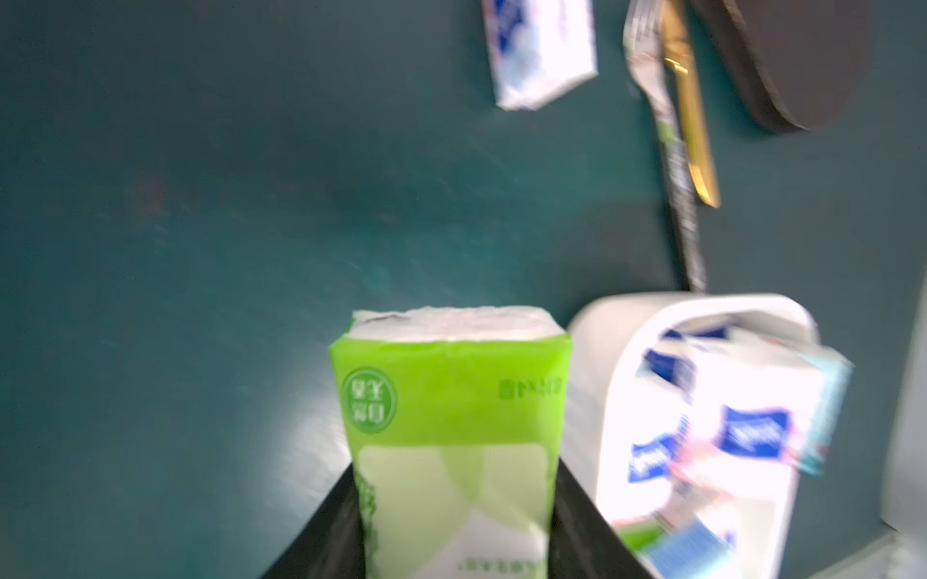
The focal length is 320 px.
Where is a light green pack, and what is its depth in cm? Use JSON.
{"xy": [452, 380], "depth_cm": 6.3}
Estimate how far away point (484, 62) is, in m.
0.181
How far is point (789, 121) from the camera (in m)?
0.232
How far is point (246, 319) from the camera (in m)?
0.165
